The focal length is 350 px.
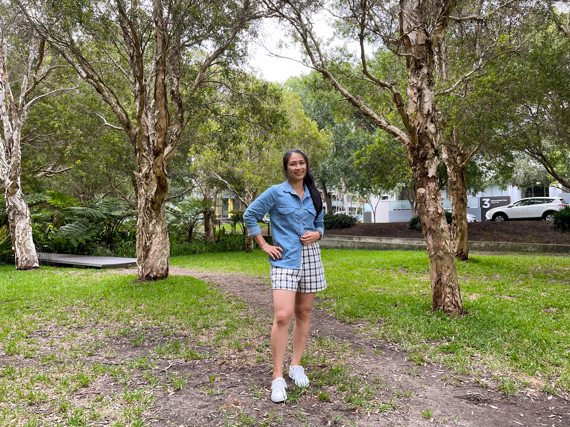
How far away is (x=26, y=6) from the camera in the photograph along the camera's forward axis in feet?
29.0

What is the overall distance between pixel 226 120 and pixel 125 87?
4546mm

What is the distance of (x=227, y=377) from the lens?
3.37 m

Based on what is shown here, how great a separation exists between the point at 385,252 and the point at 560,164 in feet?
59.9

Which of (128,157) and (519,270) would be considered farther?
(128,157)

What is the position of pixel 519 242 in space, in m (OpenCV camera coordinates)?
(10.47, 1.30, 15.77)

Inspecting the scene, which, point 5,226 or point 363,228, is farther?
point 363,228

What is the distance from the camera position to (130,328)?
4891 mm

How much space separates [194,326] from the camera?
4.91 meters

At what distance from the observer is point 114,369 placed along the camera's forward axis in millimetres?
3482

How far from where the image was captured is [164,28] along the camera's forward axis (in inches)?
301

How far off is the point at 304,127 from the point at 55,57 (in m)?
10.8

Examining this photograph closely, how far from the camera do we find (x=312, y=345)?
4.16 m

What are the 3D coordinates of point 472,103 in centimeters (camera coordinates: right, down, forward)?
(469, -277, 884)

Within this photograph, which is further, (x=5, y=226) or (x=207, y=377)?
(x=5, y=226)

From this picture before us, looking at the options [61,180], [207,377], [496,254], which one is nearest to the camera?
[207,377]

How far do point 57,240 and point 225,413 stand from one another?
13576 mm

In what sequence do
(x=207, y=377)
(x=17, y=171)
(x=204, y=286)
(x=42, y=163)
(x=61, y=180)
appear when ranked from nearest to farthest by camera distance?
(x=207, y=377) → (x=204, y=286) → (x=17, y=171) → (x=42, y=163) → (x=61, y=180)

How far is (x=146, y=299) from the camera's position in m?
6.57

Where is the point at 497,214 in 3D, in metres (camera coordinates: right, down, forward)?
(13.72, 0.06, 22.75)

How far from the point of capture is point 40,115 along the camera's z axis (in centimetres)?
1484

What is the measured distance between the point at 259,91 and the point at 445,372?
8792mm

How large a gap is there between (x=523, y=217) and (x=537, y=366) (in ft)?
71.2
